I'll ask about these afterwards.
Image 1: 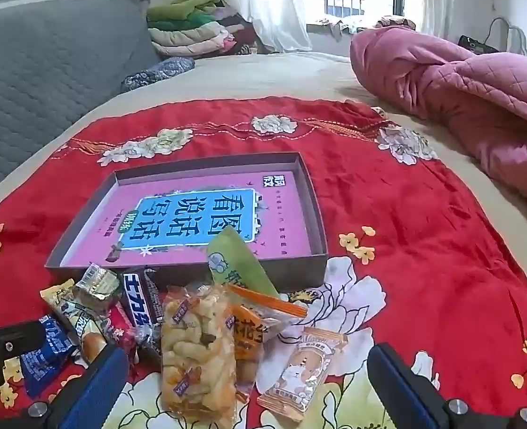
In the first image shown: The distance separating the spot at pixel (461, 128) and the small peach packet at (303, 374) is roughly 71.4cm.
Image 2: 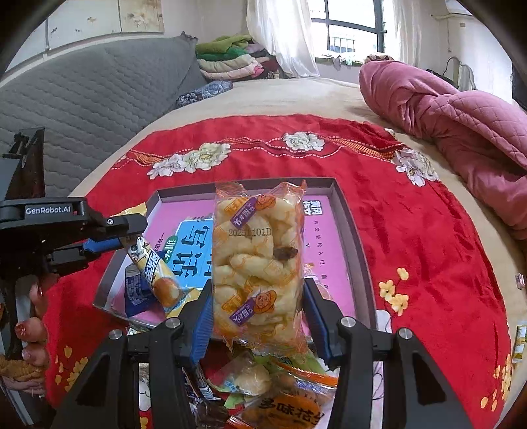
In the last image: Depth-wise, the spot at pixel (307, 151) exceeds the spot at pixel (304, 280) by 28.5cm.
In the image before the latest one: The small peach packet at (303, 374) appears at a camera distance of 17.6cm.
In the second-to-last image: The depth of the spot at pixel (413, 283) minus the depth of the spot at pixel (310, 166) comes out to -20.9cm.
